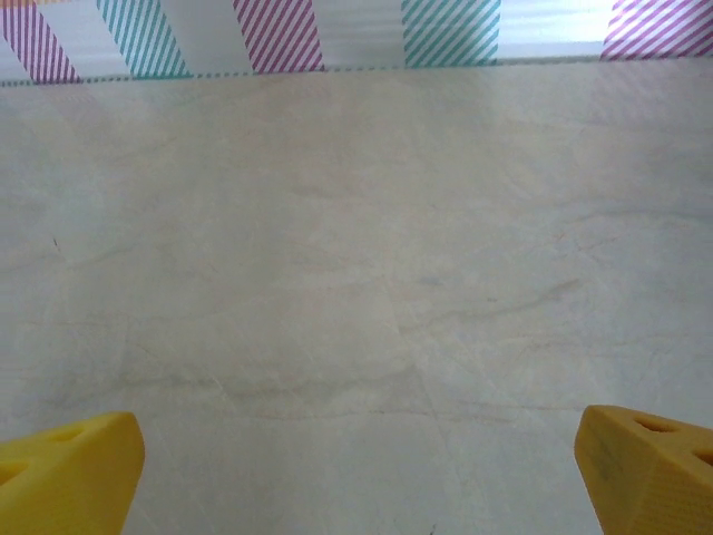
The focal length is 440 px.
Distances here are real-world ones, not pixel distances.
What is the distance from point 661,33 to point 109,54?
1.909ft

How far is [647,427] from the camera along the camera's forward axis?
0.258 feet

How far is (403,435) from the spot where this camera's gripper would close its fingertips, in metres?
0.10

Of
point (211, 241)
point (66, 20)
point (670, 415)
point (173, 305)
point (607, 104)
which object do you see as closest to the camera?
point (670, 415)

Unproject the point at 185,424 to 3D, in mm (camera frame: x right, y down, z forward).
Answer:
(-79, 73, 207)

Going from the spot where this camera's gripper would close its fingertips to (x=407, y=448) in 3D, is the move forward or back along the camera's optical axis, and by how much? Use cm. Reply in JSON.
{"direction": "forward", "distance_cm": 9.0}

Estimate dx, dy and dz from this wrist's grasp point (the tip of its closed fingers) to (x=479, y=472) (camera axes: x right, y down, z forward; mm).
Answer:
(49, 45, 80)

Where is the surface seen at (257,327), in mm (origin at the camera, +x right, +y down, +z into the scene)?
(-51, 31, 238)

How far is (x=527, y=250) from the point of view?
9.57 inches

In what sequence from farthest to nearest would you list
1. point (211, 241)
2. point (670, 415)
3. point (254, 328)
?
point (211, 241) → point (254, 328) → point (670, 415)

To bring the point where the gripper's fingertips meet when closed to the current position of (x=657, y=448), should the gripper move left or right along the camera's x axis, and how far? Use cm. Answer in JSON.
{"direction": "right", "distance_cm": 4.8}

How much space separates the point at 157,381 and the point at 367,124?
0.25 metres

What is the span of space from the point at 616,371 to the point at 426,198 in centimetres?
14.8

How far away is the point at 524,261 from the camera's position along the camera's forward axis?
0.781 ft

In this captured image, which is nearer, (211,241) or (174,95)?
(211,241)

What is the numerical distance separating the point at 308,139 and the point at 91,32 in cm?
36.0

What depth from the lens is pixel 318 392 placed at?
0.21 m

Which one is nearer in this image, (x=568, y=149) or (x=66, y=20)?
(x=568, y=149)

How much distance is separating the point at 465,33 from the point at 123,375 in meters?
0.39

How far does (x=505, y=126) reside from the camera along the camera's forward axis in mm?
325

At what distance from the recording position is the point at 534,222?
0.26 metres

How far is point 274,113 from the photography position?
1.308 feet

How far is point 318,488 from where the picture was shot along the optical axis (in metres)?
0.18

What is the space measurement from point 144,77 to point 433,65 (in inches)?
14.10

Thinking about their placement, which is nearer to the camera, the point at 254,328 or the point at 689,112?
the point at 254,328

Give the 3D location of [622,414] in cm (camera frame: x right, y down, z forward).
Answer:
(5.2, 2.8, 8.3)

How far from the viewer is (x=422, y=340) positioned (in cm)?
21.6
